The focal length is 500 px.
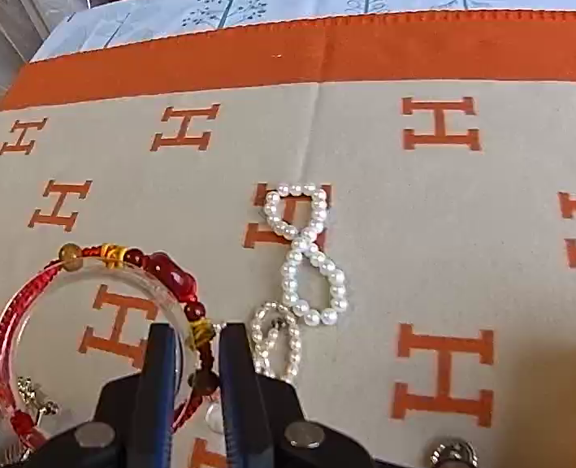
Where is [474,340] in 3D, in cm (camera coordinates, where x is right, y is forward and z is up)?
(8.7, 21.4, -4.8)

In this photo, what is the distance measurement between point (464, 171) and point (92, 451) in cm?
24.2

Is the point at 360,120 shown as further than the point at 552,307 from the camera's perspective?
Yes

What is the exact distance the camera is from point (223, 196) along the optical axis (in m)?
0.297

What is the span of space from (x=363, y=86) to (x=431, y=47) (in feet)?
0.199

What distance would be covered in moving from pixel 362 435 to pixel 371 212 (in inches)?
4.59

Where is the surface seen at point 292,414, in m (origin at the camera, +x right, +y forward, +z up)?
(0.002, 0.087, -0.033)

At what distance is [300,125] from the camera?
1.029ft

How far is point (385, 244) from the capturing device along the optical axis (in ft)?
0.831

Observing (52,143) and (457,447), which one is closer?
(457,447)

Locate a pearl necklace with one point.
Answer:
(307,249)

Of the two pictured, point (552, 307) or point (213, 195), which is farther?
point (213, 195)

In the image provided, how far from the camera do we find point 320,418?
0.213m

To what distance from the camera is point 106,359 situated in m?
0.254

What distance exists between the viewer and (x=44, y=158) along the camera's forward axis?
0.369 m

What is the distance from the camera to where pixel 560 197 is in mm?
239

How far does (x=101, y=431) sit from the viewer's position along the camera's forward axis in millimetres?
76

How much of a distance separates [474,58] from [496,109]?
49mm

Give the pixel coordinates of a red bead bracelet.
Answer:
(169, 275)
